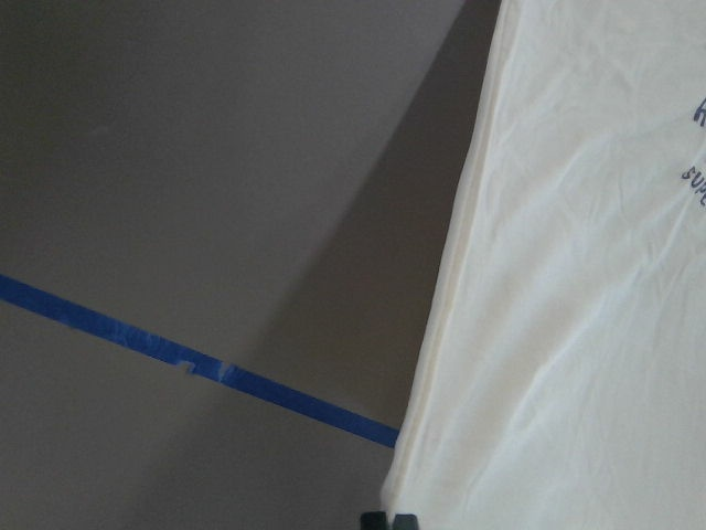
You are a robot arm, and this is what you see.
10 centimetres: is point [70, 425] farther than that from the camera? yes
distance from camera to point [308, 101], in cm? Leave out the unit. 23.4
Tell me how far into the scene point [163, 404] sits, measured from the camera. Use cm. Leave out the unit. 23.0
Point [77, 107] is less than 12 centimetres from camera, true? no
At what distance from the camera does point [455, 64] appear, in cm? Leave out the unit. 24.8
